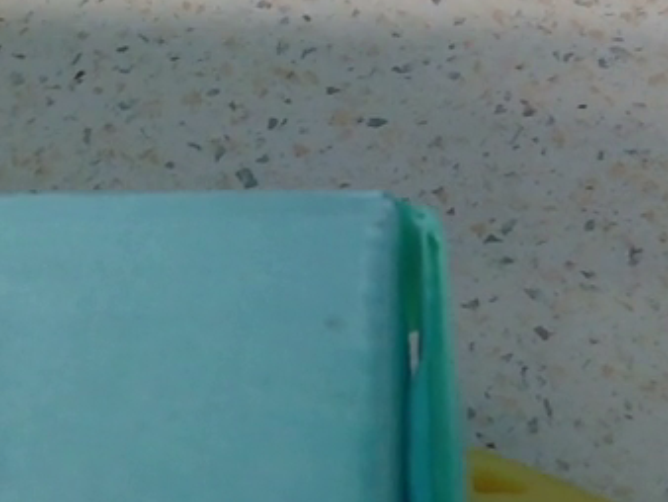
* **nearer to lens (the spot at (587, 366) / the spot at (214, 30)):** The spot at (587, 366)
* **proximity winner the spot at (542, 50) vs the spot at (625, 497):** The spot at (625, 497)
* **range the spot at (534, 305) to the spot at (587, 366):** 1.4 cm
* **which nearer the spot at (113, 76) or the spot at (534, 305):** The spot at (534, 305)
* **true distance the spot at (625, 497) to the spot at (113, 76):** 13.0 cm
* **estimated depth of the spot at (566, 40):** 15.5 cm
